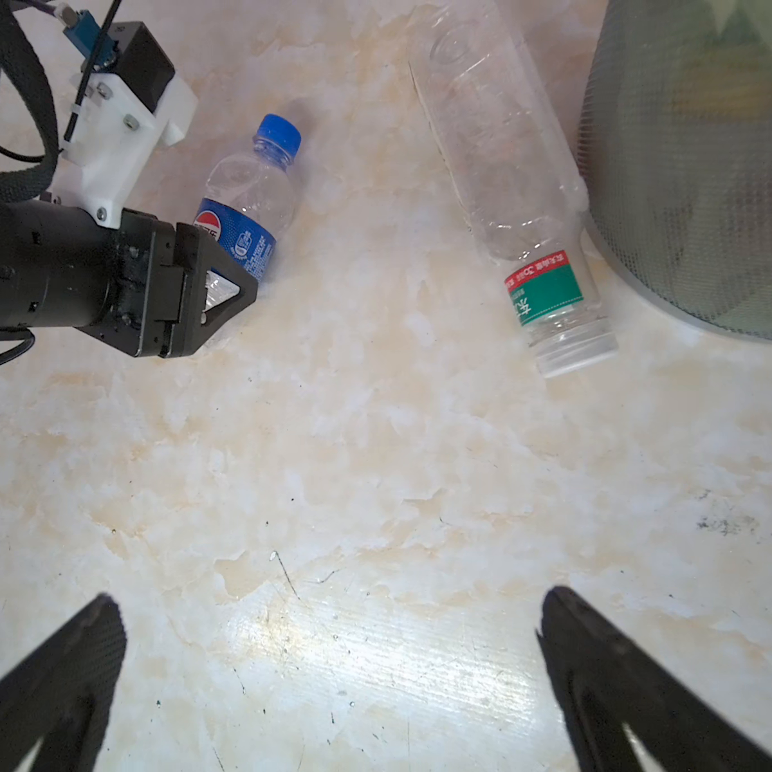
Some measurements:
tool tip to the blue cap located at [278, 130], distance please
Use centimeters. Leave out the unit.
28.1
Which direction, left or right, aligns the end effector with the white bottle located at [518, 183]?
right
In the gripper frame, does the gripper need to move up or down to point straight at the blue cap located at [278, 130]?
up
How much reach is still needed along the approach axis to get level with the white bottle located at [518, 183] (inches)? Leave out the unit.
7.1
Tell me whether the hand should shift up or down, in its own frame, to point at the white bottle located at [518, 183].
up
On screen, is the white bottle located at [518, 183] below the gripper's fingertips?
no
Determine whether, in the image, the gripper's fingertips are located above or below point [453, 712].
above
